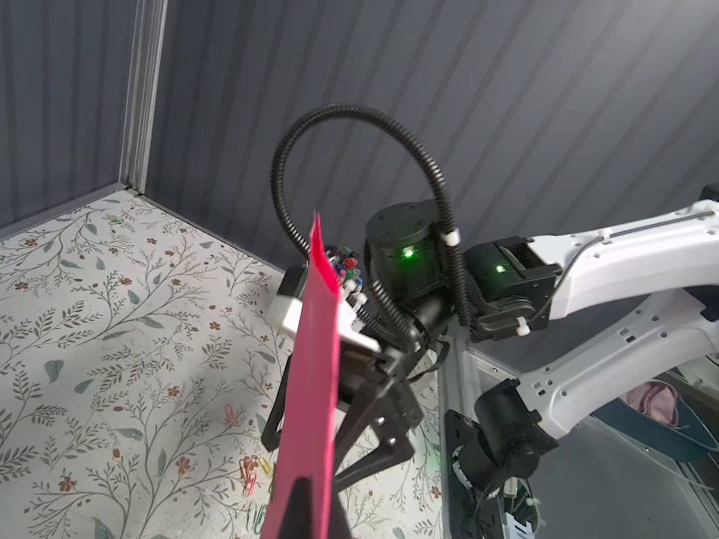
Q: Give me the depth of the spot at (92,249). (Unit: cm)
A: around 55.2 centimeters
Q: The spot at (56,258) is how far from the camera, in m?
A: around 0.506 meters
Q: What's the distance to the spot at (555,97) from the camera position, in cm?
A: around 62.5 centimeters
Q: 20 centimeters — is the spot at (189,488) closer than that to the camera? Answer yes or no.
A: no
